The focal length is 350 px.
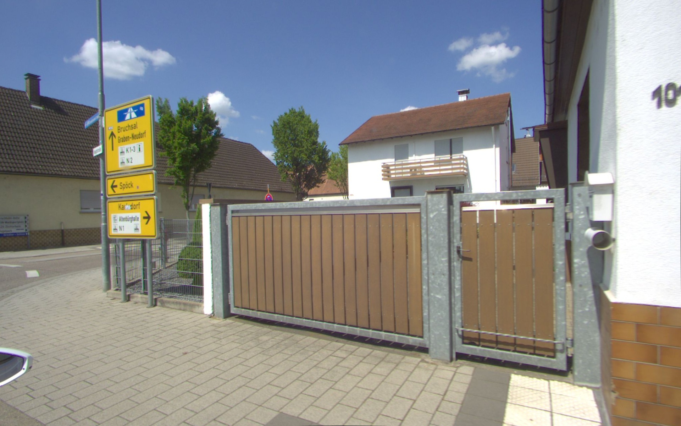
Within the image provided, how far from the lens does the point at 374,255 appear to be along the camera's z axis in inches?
152

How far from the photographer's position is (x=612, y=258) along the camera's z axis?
2613 mm

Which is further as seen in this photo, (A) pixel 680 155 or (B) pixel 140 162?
(B) pixel 140 162

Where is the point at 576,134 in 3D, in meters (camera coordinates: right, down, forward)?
(3.76, -1.31, 5.55)

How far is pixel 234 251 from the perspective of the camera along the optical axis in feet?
16.4

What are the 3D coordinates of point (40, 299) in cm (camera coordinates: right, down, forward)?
(-553, 141, 641)

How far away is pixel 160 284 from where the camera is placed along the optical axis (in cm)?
719

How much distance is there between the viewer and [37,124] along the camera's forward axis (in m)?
20.3

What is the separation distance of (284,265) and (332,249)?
72 cm

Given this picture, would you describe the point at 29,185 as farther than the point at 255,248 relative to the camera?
Yes

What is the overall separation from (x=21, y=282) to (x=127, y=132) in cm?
558

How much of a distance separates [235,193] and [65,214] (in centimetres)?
1292

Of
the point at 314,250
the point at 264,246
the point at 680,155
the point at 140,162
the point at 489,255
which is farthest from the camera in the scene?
the point at 140,162

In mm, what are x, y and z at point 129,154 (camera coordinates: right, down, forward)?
(-3526, -1035, 5824)

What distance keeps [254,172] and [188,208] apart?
11.5 meters

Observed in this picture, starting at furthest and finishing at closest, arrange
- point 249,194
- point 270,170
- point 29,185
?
point 270,170 → point 249,194 → point 29,185

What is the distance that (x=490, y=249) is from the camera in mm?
3278

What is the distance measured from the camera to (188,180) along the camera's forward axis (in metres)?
23.2

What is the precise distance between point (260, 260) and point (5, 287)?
720cm

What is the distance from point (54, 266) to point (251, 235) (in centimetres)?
1008

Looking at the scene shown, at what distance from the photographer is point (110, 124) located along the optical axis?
6.09m

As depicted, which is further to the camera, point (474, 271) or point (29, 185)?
point (29, 185)

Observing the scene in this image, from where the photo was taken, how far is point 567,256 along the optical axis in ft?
9.78
